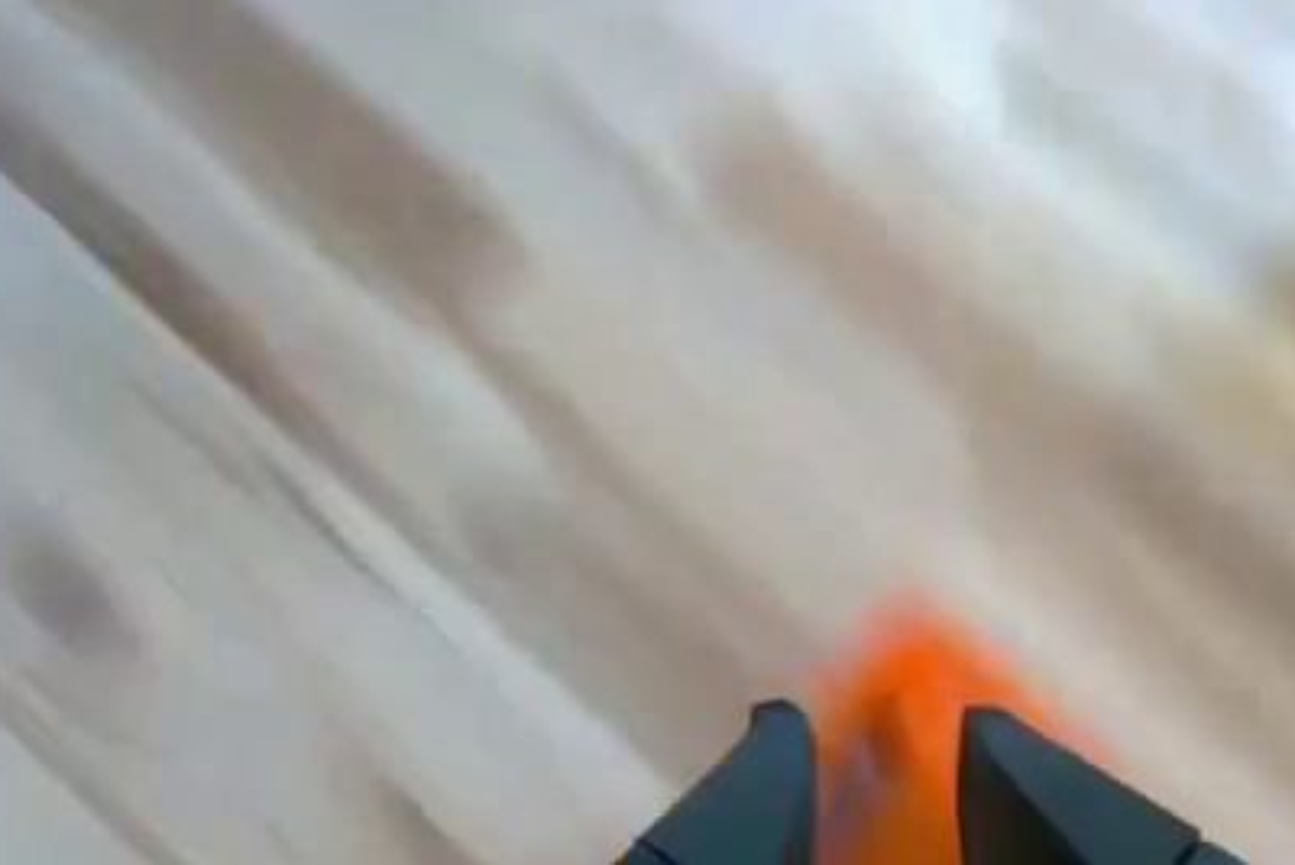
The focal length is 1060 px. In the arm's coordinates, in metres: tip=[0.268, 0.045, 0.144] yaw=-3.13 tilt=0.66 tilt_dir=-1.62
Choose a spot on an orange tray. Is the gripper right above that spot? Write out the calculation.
Orange tray: at (888, 834)
Spot straight below the gripper: (817, 833)
Offset right in the picture ≈ 0.018 m
Offset up in the picture ≈ 0.000 m
Picture right, in the arm's axes = (cos(yaw), sin(yaw)) = (cos(-3.13), sin(-3.13)) = (-1.000, -0.012)
Picture up, in the arm's axes = (-sin(yaw), cos(yaw)) = (0.012, -1.000)
Move = offset right · picture right + offset up · picture up = 0.018 · (-1.000, -0.012) + 0.000 · (0.012, -1.000) = (-0.018, 0.000) m
Target = tip + move = (0.268, 0.045) + (-0.018, 0.000) = (0.250, 0.045) m
Distance to move = √((-0.018)² + 0.000²) = 0.018 m
Lined up (within 0.02 m)? 0.018 < 0.02, so yes
